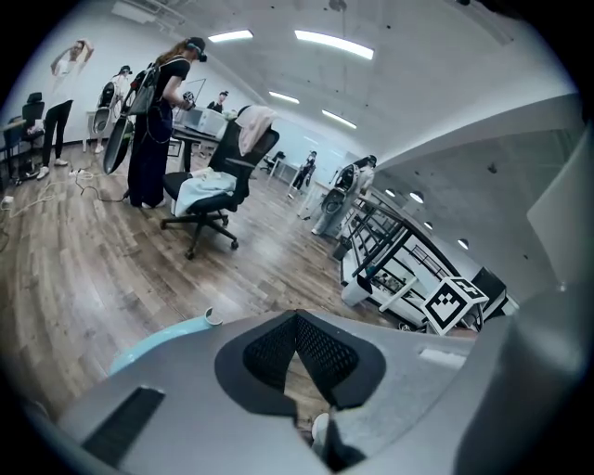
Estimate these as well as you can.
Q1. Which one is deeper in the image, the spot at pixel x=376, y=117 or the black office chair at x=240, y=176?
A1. The spot at pixel x=376, y=117.

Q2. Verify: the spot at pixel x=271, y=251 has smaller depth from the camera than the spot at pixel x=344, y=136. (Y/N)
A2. Y.

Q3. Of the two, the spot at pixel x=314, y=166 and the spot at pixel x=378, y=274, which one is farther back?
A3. The spot at pixel x=314, y=166.

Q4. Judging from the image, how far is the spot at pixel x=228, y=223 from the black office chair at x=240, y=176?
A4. Around 81 centimetres.

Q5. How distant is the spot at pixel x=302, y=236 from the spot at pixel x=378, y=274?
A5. Around 119 centimetres.

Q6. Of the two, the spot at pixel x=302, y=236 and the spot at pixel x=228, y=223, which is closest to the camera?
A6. The spot at pixel x=228, y=223.

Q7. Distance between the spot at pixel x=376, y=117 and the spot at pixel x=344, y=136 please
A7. Around 145 centimetres.

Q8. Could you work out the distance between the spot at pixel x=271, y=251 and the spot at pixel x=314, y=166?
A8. Around 469 centimetres.

